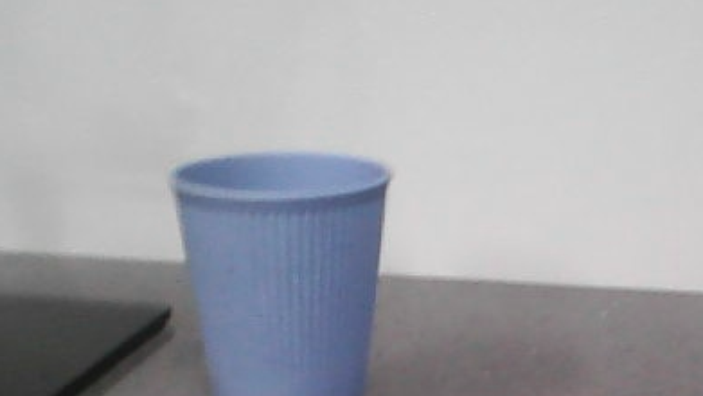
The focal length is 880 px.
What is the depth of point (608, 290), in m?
0.556
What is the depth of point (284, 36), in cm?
54.4
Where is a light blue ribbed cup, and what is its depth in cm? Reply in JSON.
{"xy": [279, 227], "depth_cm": 30.4}
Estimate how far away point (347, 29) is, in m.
0.537
